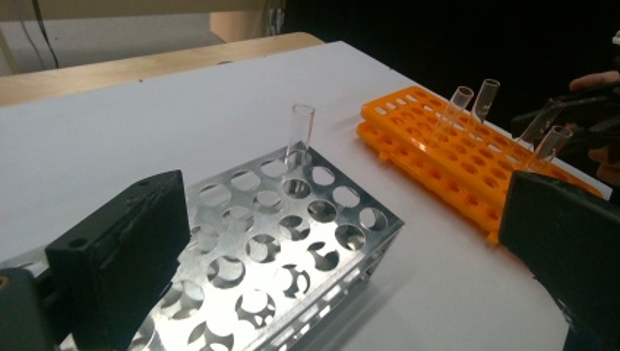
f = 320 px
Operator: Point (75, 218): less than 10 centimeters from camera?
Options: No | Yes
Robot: No
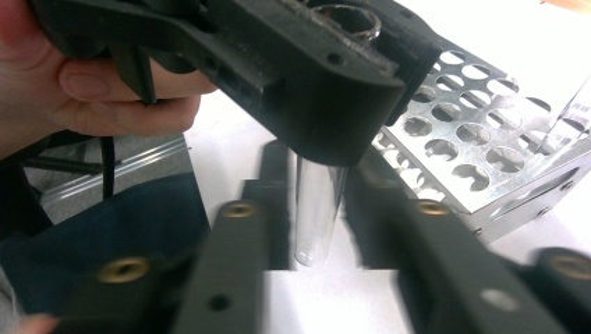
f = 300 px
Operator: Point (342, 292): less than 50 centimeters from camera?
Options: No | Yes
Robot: Yes
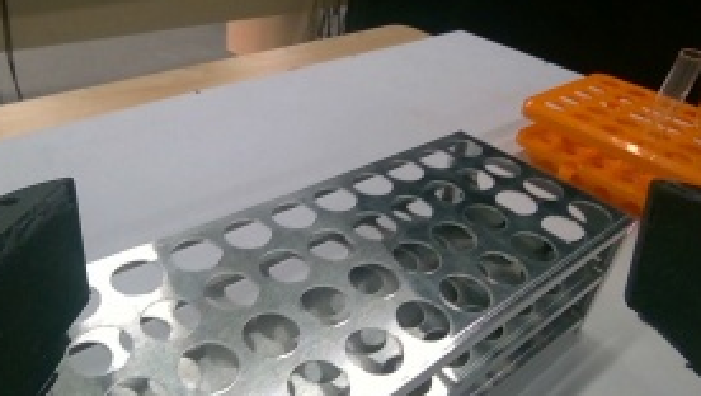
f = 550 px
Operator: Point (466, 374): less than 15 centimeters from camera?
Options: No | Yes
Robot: No
